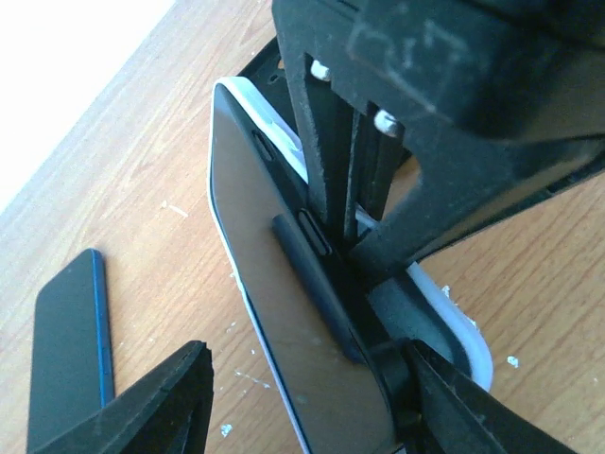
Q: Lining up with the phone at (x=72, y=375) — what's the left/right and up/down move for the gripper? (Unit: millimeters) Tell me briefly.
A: It needs 144 mm left and 107 mm down.
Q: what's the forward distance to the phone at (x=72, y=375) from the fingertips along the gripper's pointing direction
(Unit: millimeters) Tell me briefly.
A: The phone at (x=72, y=375): 95 mm.
